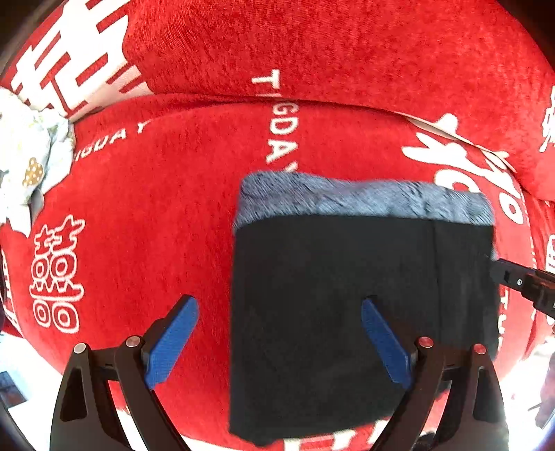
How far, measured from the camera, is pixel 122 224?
0.21m

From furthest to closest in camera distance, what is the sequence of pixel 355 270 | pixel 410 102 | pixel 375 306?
pixel 410 102, pixel 355 270, pixel 375 306

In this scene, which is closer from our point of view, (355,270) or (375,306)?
(375,306)

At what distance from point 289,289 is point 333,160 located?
16.7 centimetres

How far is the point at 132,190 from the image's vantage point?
0.22 metres

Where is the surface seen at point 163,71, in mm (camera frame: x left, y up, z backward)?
(148, 212, -191)

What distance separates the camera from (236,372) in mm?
116

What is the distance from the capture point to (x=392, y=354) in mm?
69

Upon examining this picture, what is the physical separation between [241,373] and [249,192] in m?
0.12

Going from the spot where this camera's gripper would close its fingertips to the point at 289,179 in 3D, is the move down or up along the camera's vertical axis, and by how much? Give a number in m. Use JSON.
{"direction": "up", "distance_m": 0.071}

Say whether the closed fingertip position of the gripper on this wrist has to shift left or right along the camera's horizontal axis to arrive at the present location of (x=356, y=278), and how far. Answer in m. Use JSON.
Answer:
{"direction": "right", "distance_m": 0.051}

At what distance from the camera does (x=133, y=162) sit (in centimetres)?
22.8

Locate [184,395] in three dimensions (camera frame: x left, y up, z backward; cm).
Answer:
(10.1, -17.9, -16.7)

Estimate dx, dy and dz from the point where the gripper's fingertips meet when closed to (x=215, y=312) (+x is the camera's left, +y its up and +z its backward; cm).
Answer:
(5.8, -4.2, -6.1)

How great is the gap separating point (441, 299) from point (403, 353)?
0.351 feet

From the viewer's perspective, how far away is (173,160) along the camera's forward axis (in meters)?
0.23

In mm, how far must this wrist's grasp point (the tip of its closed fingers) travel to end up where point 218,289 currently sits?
89

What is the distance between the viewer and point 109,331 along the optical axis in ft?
0.59

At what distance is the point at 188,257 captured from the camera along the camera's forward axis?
204mm

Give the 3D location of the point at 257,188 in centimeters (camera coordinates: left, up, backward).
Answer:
(1.3, 3.0, -14.4)

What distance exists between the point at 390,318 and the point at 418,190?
0.11 metres

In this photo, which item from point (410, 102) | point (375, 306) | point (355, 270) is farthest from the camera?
point (410, 102)

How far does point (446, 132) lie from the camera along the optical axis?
230 mm

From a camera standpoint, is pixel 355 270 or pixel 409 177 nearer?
pixel 355 270

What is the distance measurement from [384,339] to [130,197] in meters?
0.28

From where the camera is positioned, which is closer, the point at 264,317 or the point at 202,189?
the point at 264,317

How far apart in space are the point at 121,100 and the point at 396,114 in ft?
1.44
